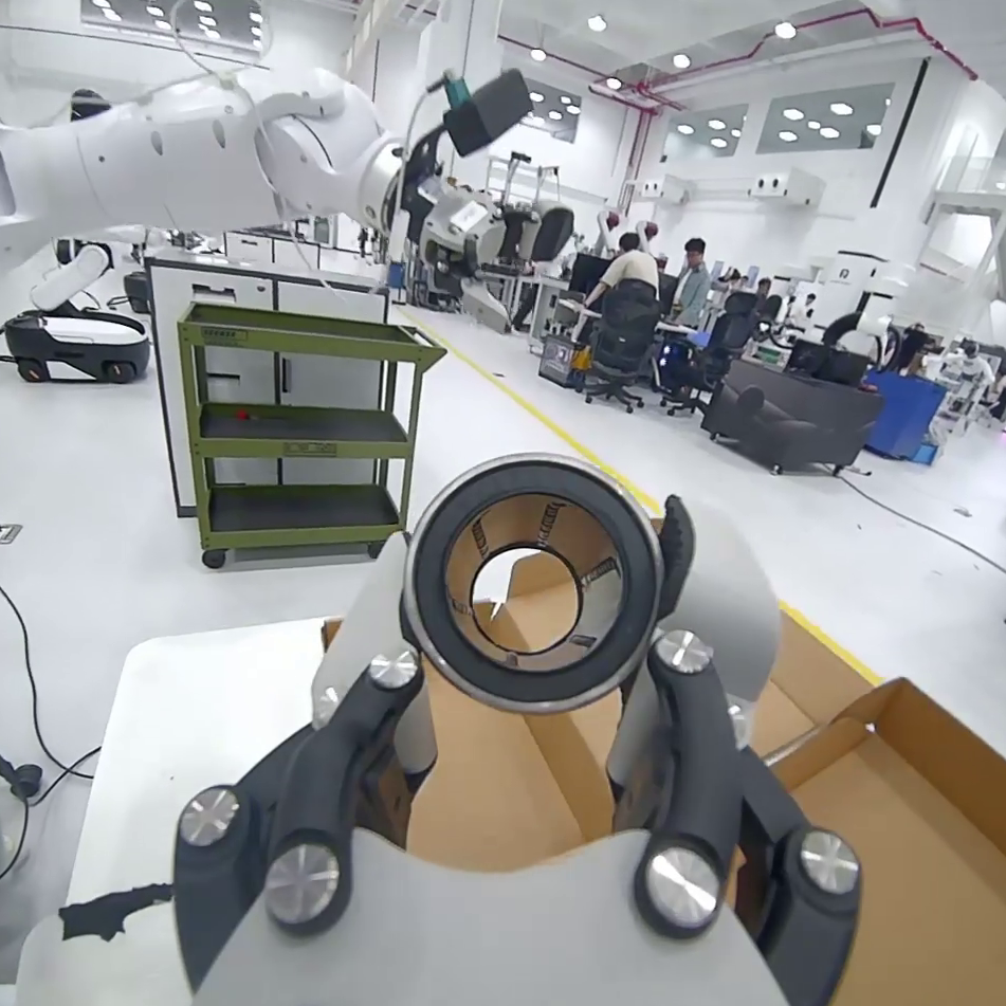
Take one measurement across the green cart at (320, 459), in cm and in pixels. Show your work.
Actual span ≈ 70.1 cm
Endpoints: (309, 316), (327, 544)
Span in pixels = √((327 − 309)² + (544 − 316)²) = 229 px
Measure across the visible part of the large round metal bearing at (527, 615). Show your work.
Actual span ≈ 4.9 cm
Endpoints: (513, 711), (552, 457)
Span in pixels = √((552 − 513)² + (711 − 457)²) = 257 px
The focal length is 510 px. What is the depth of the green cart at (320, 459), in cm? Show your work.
Depth = focal length × actual span ÷ span in pixels = 510 × 70.1 ÷ 229 = 156.1 cm
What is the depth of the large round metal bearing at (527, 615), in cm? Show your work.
Depth = focal length × actual span ÷ span in pixels = 510 × 4.9 ÷ 257 = 9.7 cm
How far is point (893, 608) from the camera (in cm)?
197.6
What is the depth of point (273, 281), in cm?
149.7
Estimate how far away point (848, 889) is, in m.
0.063
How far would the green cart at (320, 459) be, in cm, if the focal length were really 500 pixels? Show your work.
Depth = focal length × actual span ÷ span in pixels = 500 × 70.1 ÷ 229 = 153.1 cm
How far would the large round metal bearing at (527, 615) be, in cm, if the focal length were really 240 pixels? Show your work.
Depth = focal length × actual span ÷ span in pixels = 240 × 4.9 ÷ 257 = 4.6 cm
